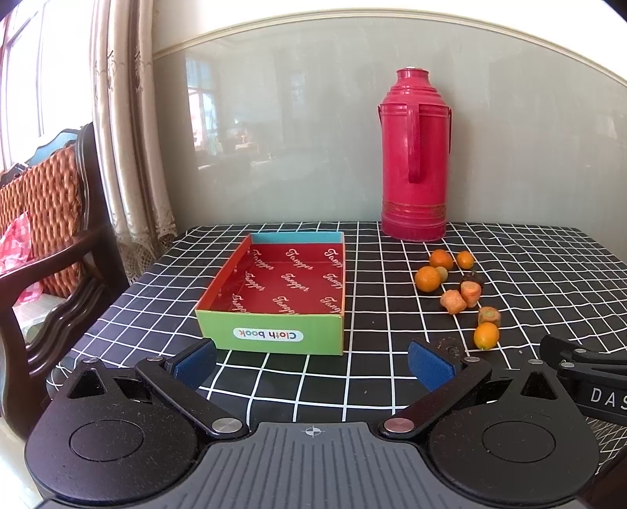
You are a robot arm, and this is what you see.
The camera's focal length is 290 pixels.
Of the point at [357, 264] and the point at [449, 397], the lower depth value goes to the point at [449, 397].
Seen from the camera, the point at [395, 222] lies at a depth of 59 cm.
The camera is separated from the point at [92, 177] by 63 cm.
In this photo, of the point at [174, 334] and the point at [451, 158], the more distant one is the point at [451, 158].
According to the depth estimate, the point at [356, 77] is 57 cm from the camera.
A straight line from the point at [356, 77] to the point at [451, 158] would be 30 cm long.
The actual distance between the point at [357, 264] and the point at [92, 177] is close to 76 cm.
